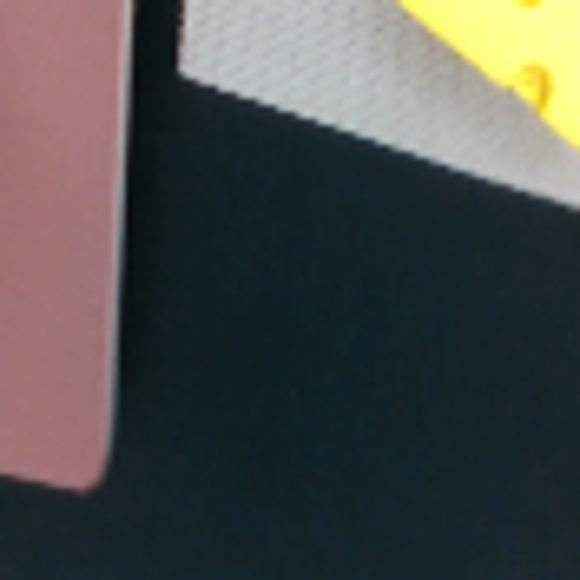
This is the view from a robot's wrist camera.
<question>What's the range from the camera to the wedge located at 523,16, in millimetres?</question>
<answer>Depth: 191 mm.</answer>
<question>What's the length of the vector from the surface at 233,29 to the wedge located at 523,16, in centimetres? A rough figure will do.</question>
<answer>About 7 cm.</answer>
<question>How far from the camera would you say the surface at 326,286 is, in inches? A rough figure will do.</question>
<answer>10 in, roughly.</answer>
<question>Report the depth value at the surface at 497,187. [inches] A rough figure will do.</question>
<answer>I'd say 9 in.</answer>
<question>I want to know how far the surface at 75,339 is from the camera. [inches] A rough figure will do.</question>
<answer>Roughly 9 in from the viewpoint.</answer>
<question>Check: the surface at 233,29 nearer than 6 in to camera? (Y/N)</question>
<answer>N</answer>
